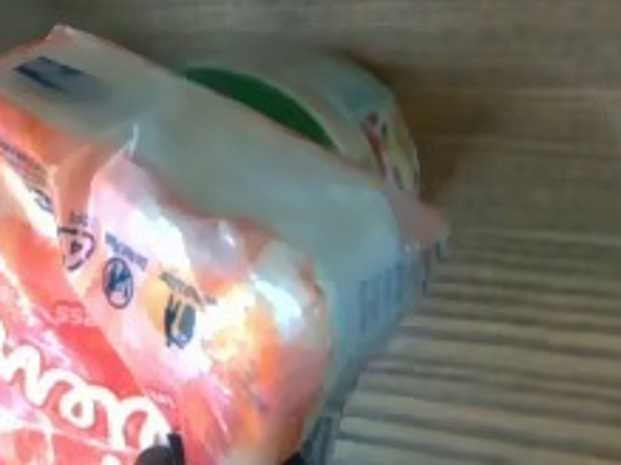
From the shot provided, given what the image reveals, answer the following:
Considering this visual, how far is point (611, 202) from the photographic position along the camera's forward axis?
0.751 ft

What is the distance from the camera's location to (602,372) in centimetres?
24.1

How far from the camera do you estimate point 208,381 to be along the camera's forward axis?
0.083 metres

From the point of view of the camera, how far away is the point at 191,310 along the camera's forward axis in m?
0.083

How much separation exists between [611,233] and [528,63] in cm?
4.6

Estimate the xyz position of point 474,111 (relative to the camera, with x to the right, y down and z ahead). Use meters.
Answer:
(0.041, -0.031, 0.234)

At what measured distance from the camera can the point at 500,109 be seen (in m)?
0.231

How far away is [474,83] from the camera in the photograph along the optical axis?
23.2 cm

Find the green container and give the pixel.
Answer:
[324, 109]

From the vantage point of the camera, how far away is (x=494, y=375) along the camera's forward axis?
251 mm

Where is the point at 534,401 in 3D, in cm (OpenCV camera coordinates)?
(5.7, 4.3, 24.9)

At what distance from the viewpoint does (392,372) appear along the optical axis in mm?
261
